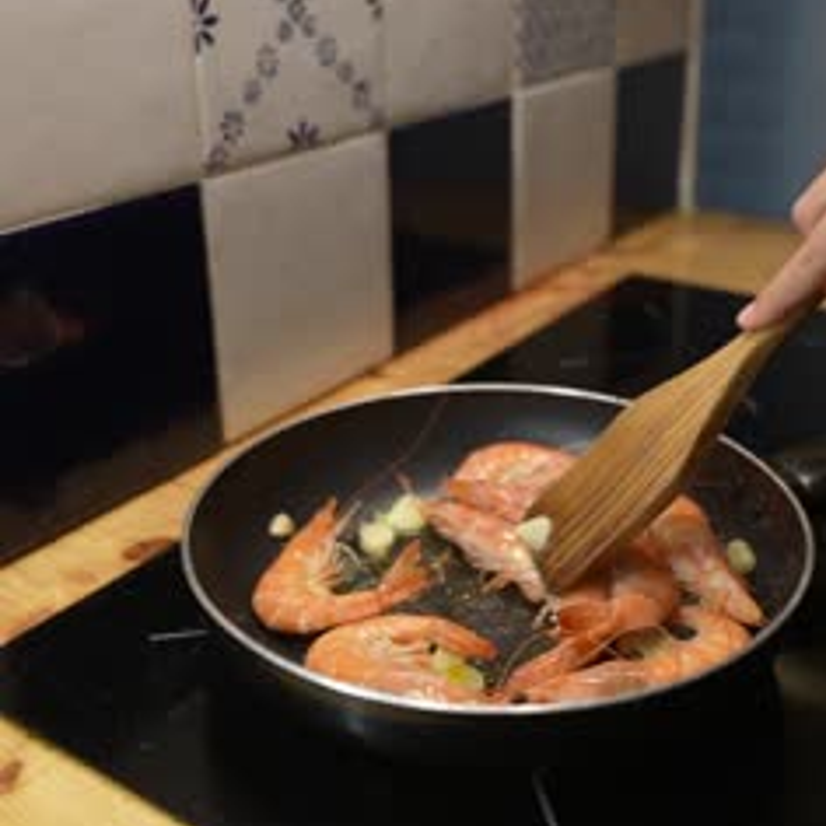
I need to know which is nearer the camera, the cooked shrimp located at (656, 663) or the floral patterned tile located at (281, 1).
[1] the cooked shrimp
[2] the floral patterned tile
1
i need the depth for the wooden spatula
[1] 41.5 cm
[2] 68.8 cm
2
